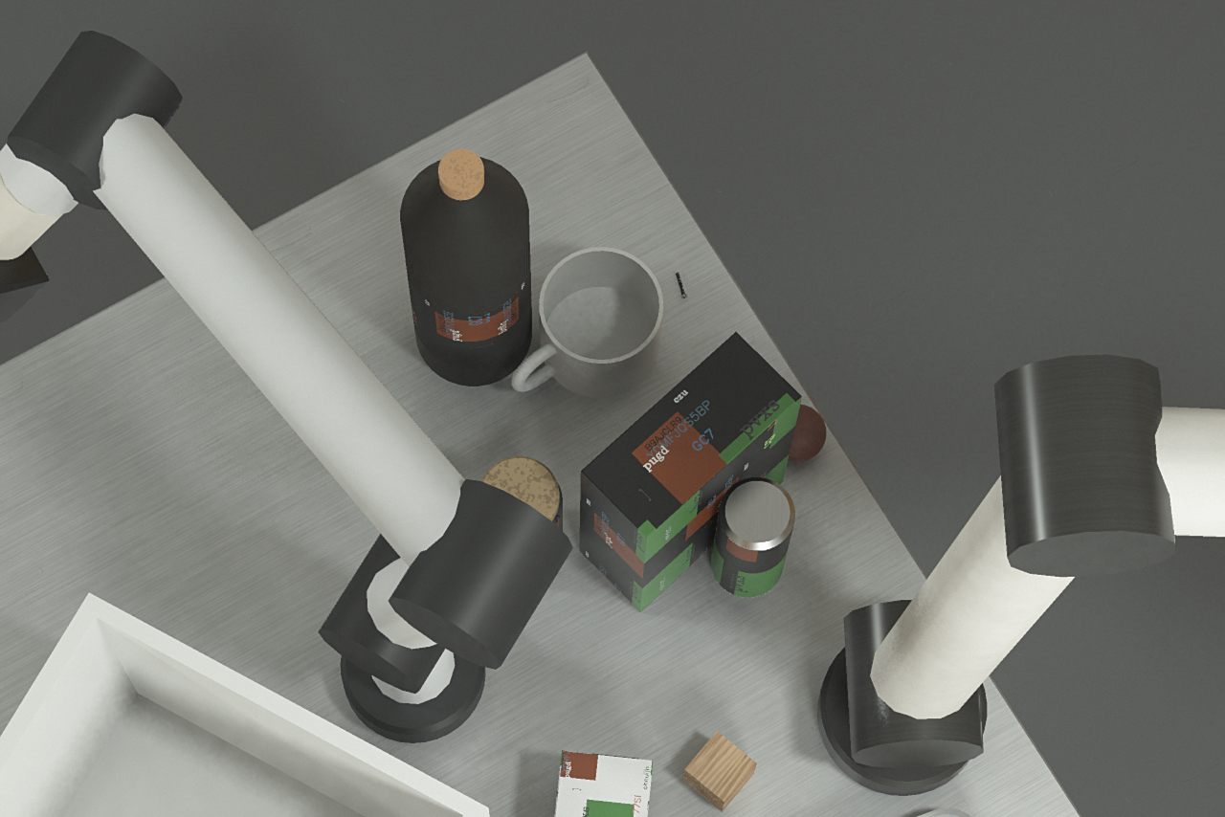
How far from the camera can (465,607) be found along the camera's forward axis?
184.7cm

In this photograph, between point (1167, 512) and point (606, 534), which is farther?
point (606, 534)

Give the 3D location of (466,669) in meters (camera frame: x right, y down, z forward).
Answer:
(-0.104, 0.186, 2.243)

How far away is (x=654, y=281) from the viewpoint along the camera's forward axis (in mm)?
2293

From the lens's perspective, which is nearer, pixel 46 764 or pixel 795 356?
pixel 46 764

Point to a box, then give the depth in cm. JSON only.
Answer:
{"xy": [683, 470], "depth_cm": 212.3}

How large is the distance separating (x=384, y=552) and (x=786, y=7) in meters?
1.420

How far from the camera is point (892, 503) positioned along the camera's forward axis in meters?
3.182

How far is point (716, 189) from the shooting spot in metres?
3.288

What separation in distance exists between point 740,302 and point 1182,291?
101.7 cm

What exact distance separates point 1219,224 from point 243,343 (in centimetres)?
160.6

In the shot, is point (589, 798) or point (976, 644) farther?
point (589, 798)

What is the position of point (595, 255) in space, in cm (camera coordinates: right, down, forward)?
(-1.2, -11.2, 230.9)

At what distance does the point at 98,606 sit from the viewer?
6.770ft

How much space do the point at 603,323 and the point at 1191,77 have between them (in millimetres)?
1192

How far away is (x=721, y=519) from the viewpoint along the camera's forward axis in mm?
2182

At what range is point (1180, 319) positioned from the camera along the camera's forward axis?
3.250 meters

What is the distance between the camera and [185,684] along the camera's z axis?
212.3 cm

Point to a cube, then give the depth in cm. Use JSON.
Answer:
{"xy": [719, 771], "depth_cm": 222.1}
